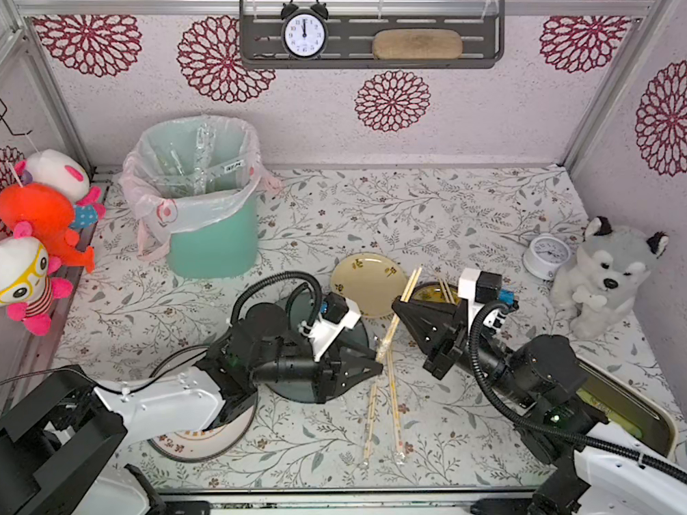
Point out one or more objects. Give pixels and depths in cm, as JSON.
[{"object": "white plush with yellow glasses", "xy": [17, 274], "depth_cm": 81.1}, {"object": "green trash bin", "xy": [195, 177], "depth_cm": 92.3}, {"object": "wooden brush on shelf", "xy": [387, 44], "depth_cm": 92.5}, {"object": "red plush toy", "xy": [48, 212], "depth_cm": 92.4}, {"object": "grey husky plush toy", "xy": [602, 282], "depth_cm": 85.5}, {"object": "pink white plush toy", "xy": [50, 169], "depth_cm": 95.6}]
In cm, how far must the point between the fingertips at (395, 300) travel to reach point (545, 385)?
20.5
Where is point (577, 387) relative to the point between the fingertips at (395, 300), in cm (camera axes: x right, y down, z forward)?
17.5, 7.3, -13.5
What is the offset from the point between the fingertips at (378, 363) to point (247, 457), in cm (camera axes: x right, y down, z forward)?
-20.1, 17.5, 7.2
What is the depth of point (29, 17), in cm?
96.2
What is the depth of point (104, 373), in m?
0.916
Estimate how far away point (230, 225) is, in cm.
84.0
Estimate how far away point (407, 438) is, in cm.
84.0
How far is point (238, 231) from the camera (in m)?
0.841
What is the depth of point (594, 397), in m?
0.831
